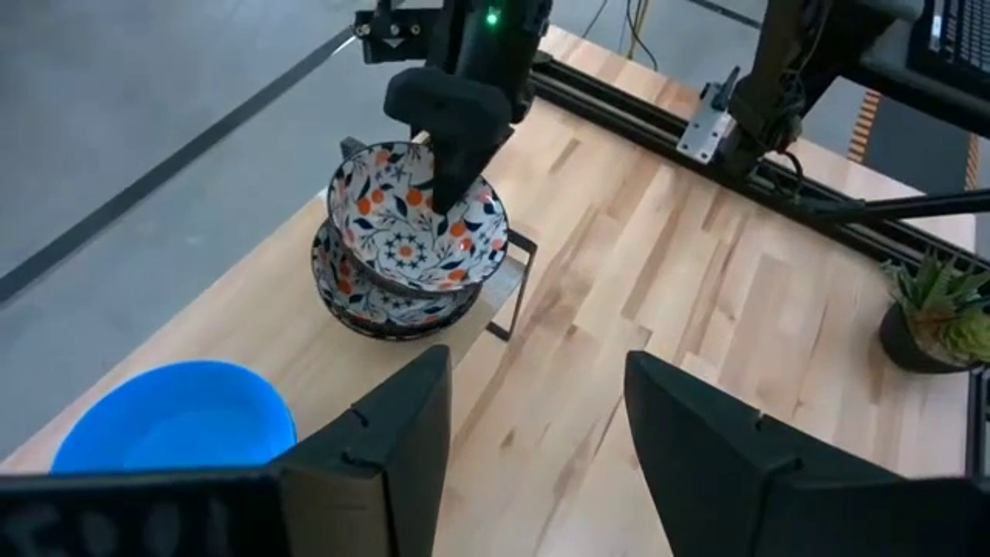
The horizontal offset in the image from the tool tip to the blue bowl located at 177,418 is 21.8 cm to the left.
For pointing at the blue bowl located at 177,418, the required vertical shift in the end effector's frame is down.
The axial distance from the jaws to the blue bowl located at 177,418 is 17.2 cm.
